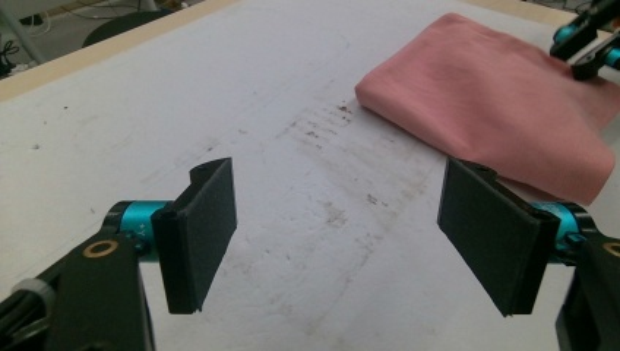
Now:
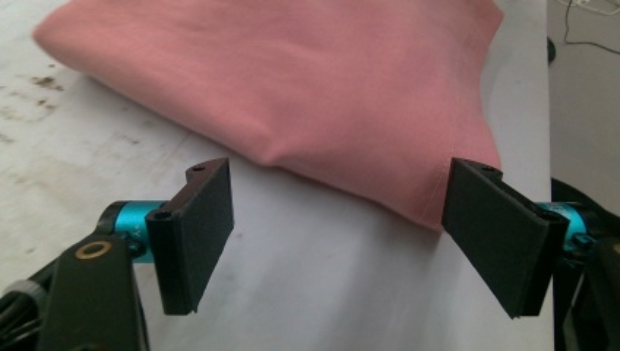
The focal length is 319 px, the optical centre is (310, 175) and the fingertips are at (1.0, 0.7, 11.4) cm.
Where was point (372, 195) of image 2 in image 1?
[529, 181]
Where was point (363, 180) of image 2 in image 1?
[525, 174]
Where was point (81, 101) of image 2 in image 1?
[361, 119]
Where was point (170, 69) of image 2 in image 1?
[417, 107]
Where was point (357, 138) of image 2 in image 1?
[520, 150]
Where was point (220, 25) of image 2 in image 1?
[439, 91]
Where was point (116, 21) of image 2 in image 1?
[389, 82]
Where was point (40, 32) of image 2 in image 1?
[358, 86]
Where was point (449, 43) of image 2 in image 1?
[580, 109]
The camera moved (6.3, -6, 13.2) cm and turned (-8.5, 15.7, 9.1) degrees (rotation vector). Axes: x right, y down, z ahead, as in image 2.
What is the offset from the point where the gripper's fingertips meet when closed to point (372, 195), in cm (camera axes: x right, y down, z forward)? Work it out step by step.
Same point in image 1: (529, 181)
Lens distortion: small
Without the rotation = (529, 181) rotated by (8.5, -15.7, -9.1) degrees = (416, 111)
Shift in y = 111 - 195 = -84 px
Pixels from centre = 111 - 175 = -64 px
Depth = (focal length * move down - pixels from centre * move ahead) / shift = (319 * (-6) - (-64) * 13.2) / (-84) = (-1914 - (-844.8)) / (-84) = -1069.2 / (-84) = 12.7 cm
Right of the camera = (x - centre x) * depth / focal length = (372 - 310) * 12.7 / 319 = 2.5 cm
Down from the camera = (y - centre y) * depth / focal length = (195 - 175) * 12.7 / 319 = 0.8 cm
From the fingertips = (right, down, depth) - fingertips = (2.5, 0.8, 12.7) - (1.0, 0.7, 11.4) = (1.5, 0.1, 1.3) cm
Would the fingertips close on that exact spot? maybe
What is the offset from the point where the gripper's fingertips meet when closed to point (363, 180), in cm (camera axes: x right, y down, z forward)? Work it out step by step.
Same point in image 1: (525, 174)
Lens distortion: small
Without the rotation = (525, 174) rotated by (8.5, -15.7, -9.1) degrees = (412, 105)
Shift in y = 105 - 180 = -75 px
Pixels from centre = 105 - 175 = -70 px
Depth = (focal length * move down - pixels from centre * move ahead) / shift = (319 * (-6) - (-70) * 13.2) / (-75) = (-1914 - (-924)) / (-75) = -990 / (-75) = 13.2 cm
Right of the camera = (x - centre x) * depth / focal length = (363 - 310) * 13.2 / 319 = 2.2 cm
Down from the camera = (y - centre y) * depth / focal length = (180 - 175) * 13.2 / 319 = 0.2 cm
From the fingertips = (right, down, depth) - fingertips = (2.2, 0.2, 13.2) - (1.0, 0.7, 11.4) = (1.2, -0.5, 1.8) cm
Would the fingertips close on that exact spot? no
